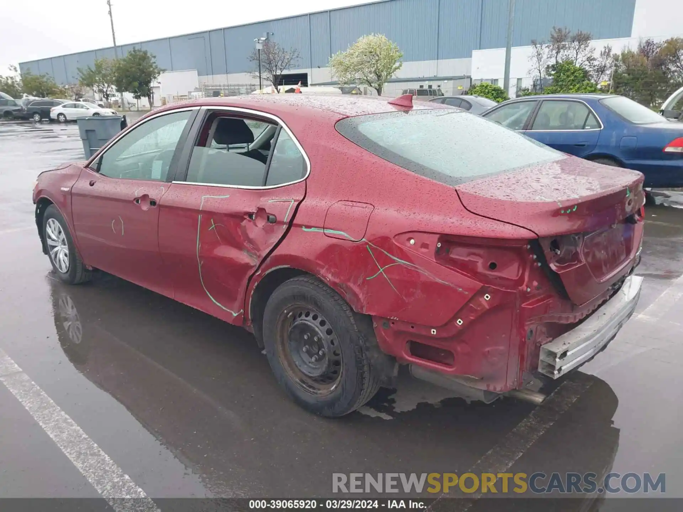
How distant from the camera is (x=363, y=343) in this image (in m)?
2.75

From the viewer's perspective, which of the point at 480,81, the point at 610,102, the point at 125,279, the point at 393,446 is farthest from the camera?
the point at 480,81

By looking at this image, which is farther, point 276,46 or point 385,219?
point 276,46

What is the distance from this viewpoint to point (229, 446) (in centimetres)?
287

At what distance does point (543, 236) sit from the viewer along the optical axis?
2.26 metres

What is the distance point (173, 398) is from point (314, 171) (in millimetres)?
1677

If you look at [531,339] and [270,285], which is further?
[270,285]

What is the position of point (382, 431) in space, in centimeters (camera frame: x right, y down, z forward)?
(23, 98, 301)

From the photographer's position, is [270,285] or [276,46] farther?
[276,46]

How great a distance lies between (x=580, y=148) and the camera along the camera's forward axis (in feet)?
25.8

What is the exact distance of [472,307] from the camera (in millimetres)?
2330

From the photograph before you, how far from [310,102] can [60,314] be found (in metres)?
2.96

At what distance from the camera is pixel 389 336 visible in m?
2.63

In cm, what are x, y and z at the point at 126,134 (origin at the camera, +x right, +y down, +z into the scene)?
(-177, -100, 441)

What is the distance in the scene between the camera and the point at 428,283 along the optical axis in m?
2.41

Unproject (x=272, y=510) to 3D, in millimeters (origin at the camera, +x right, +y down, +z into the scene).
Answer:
(-319, 1172, 2465)

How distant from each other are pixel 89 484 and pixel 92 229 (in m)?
2.52

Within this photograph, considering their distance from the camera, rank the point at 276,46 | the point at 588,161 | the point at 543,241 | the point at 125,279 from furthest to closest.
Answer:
1. the point at 276,46
2. the point at 125,279
3. the point at 588,161
4. the point at 543,241

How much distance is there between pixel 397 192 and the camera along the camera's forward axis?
8.52 ft

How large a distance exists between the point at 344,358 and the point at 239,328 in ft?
5.79

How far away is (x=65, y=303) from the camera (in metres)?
4.90

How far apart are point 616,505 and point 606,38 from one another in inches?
1702

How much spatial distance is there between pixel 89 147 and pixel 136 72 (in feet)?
130
